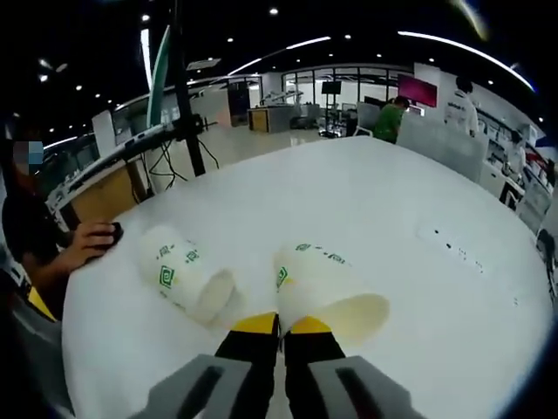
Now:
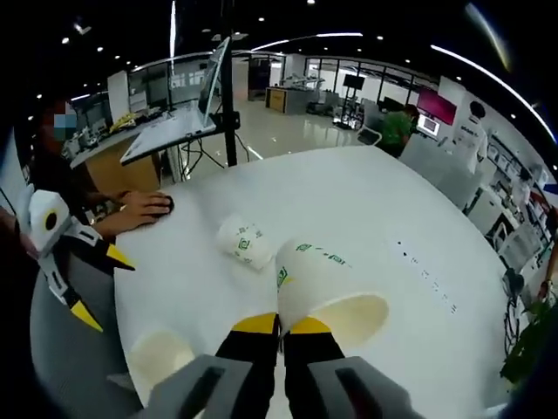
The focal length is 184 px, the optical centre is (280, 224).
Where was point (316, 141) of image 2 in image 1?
hidden
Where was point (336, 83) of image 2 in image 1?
[315, 94]
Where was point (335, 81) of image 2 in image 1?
[313, 93]
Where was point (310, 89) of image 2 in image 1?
[291, 105]
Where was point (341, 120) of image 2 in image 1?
[326, 129]
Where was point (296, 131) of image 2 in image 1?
[282, 148]
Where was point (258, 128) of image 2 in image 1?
[245, 151]
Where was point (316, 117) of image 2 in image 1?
[302, 131]
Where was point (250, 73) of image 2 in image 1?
[230, 99]
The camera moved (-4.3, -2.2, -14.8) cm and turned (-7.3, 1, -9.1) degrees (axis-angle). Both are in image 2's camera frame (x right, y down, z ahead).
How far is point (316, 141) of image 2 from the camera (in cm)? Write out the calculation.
In image 1: hidden, so can't triangulate
Depth ≈ 265.5 cm
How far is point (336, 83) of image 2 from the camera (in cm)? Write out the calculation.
In image 1: (315, 94)
Lens distortion: too large to triangulate
Depth ≈ 372.9 cm
